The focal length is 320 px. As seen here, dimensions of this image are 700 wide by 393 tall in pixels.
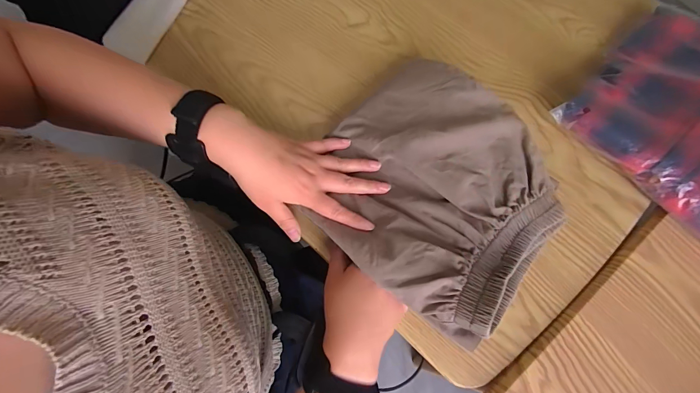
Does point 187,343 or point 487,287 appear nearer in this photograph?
point 187,343

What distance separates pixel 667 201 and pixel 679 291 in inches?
3.86

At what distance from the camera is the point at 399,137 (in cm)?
34.8

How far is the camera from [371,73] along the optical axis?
1.402 ft

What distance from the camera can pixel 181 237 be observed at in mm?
243

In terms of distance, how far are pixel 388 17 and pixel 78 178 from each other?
0.42 m

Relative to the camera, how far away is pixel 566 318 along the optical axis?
341 millimetres

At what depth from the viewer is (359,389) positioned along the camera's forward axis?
0.28 m

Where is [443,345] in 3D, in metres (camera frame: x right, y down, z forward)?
(0.098, 0.156, 0.338)

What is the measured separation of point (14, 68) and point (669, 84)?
25.33 inches

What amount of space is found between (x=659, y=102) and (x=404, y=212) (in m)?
0.32

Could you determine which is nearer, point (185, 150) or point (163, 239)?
point (163, 239)

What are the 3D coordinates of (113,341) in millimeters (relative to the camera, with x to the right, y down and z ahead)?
(-131, 80, 178)

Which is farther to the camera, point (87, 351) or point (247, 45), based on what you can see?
point (247, 45)

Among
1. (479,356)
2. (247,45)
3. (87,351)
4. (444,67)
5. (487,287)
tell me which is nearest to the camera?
(87,351)

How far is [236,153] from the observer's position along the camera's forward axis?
29.9 cm

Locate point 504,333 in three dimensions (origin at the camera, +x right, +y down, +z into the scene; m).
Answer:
(0.162, 0.144, 0.338)

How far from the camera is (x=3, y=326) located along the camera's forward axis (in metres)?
0.14

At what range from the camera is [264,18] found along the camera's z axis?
17.72 inches

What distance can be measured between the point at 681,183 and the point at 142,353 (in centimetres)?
50.6

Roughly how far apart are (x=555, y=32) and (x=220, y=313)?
54.6 cm

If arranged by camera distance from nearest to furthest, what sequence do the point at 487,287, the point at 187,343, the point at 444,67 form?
the point at 187,343 → the point at 487,287 → the point at 444,67

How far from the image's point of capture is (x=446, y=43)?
1.486ft
